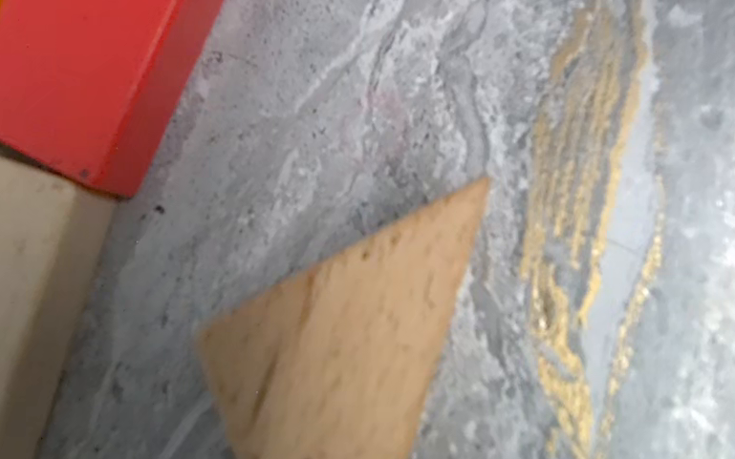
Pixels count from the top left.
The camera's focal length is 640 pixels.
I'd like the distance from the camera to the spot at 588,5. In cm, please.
10.3 cm.

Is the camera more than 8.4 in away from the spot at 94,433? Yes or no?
No.

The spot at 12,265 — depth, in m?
0.095 m.

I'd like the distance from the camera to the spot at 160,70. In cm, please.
9.8 cm.

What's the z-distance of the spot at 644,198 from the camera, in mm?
100 mm.

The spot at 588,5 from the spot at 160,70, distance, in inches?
2.7 in.

